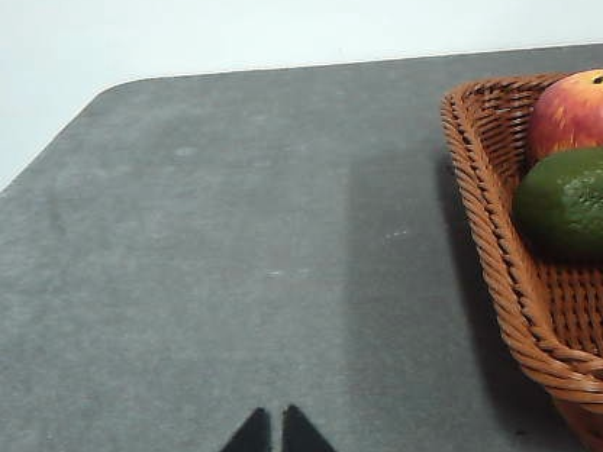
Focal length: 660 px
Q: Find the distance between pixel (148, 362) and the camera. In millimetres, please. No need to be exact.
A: 346 mm.
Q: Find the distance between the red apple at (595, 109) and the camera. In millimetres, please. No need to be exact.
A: 381 mm.
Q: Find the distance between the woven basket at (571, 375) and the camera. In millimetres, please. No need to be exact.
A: 224 mm.
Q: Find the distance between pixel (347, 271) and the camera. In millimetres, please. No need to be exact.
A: 407 mm.
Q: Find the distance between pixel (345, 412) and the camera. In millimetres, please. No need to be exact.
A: 301 mm.
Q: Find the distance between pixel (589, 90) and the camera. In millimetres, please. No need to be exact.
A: 389 mm.
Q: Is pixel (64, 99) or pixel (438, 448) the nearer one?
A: Pixel (438, 448).
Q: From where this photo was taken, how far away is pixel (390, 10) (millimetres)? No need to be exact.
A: 750 mm.
